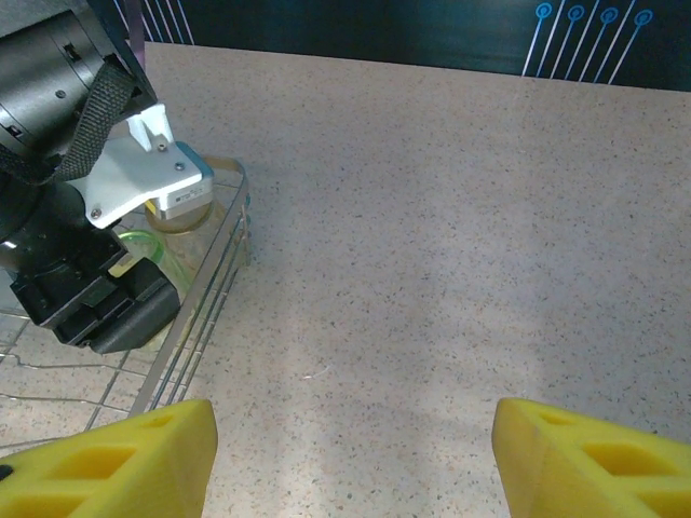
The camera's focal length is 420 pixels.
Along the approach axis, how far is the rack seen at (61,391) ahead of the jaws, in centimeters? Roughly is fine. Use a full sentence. Along the tool axis, the rack sits beyond the tool tip by 22 cm.
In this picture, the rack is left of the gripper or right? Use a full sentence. Compared with the jaws, the rack is off to the left.
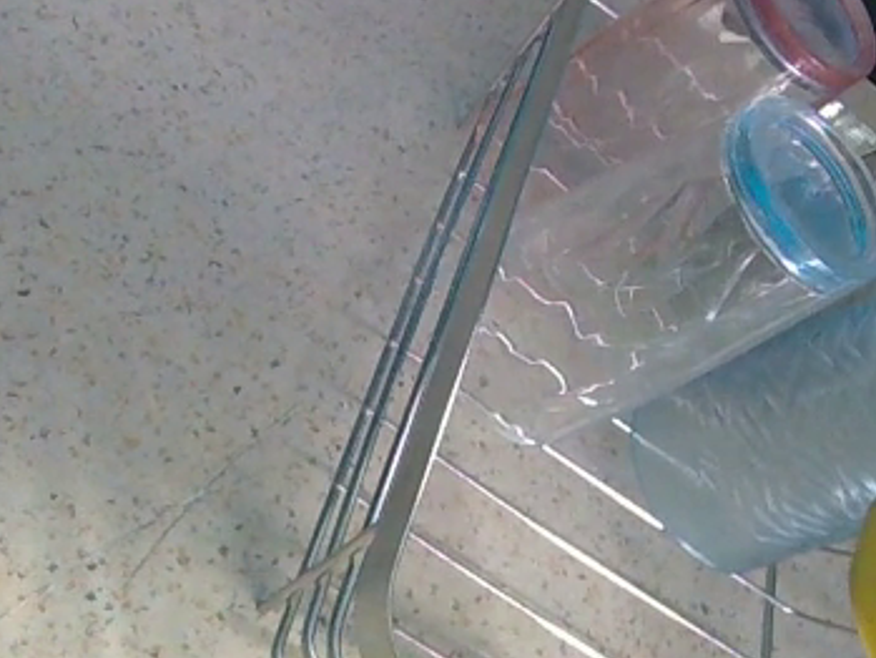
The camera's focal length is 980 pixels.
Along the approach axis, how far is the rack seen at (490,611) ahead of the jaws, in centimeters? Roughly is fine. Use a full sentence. Along the tool axis, the rack seen at (490,611) sits beyond the tool tip by 18 cm.
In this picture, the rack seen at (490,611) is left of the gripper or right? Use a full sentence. Compared with the jaws, the rack seen at (490,611) is off to the right.
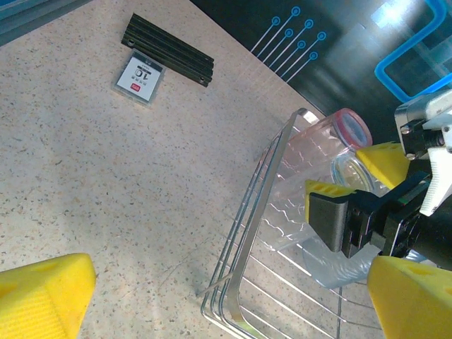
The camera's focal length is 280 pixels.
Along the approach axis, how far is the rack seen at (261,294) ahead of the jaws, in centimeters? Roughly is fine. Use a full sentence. Along the tool axis, the rack sits beyond the tool tip by 17 cm.
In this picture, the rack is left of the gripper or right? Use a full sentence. Compared with the jaws, the rack is off to the right.
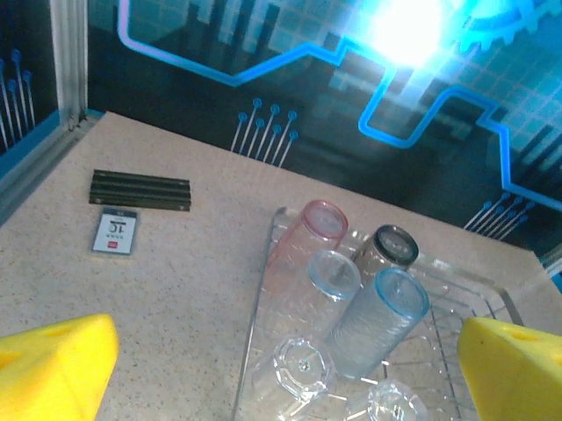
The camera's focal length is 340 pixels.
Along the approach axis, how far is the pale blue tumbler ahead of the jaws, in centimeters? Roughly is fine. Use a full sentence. Along the tool axis, the pale blue tumbler sits beyond the tool tip by 21 cm.
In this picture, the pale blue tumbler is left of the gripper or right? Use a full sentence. Compared with the jaws, the pale blue tumbler is off to the right.
